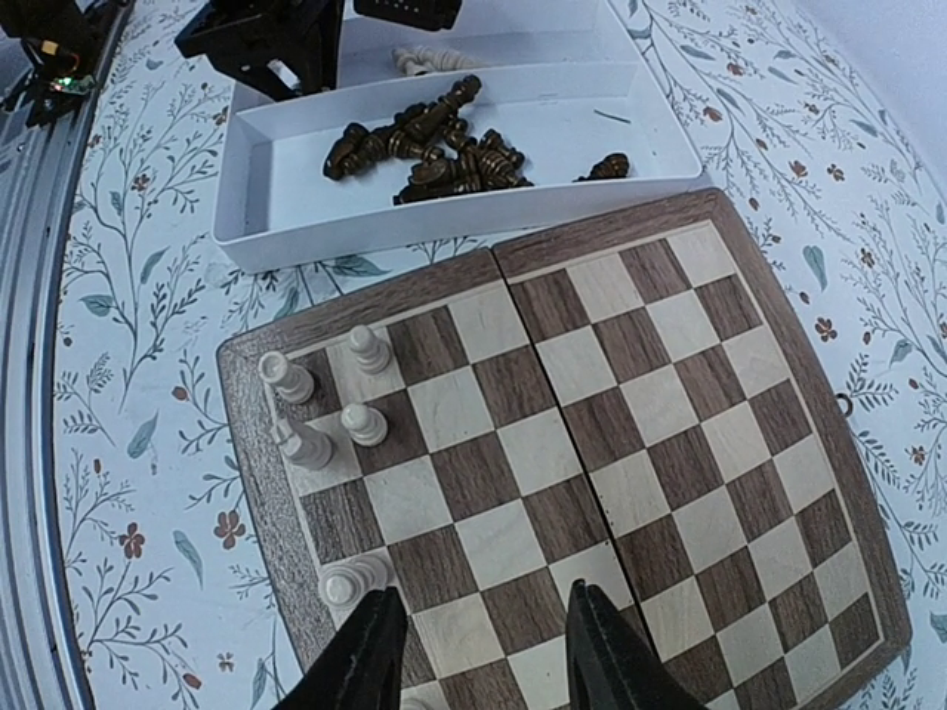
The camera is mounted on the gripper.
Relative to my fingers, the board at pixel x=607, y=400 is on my right.
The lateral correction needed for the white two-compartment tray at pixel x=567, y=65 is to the right.
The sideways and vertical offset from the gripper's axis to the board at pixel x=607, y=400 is 0.057 meters right and 0.024 meters down.
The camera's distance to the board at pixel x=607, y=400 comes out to 0.215 meters.
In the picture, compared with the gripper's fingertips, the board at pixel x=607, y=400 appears higher.
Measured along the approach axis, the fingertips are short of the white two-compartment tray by 0.269 meters.
